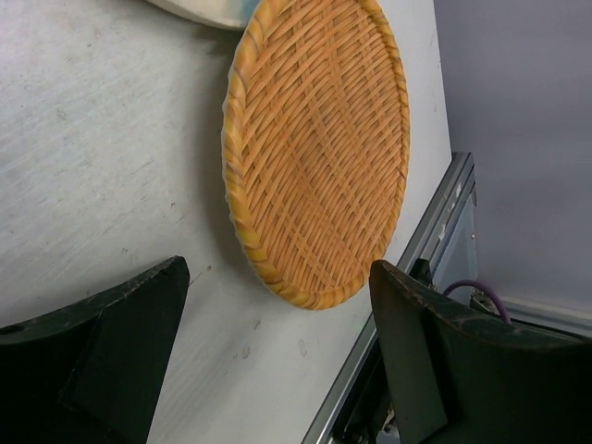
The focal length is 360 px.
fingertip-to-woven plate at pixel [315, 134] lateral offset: right: 20 mm
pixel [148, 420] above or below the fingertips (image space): below
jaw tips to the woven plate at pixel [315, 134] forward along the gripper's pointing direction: 86 mm
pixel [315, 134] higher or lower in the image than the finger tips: higher
